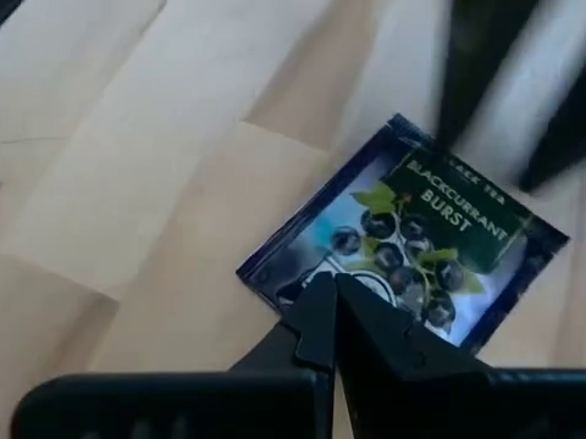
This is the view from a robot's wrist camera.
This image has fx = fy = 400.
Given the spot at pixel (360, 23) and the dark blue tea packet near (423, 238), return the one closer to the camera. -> the dark blue tea packet near (423, 238)
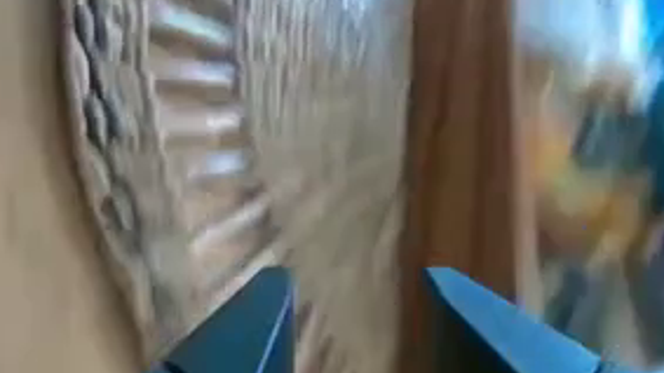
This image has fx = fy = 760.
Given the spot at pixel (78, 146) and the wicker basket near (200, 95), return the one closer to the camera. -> the spot at pixel (78, 146)
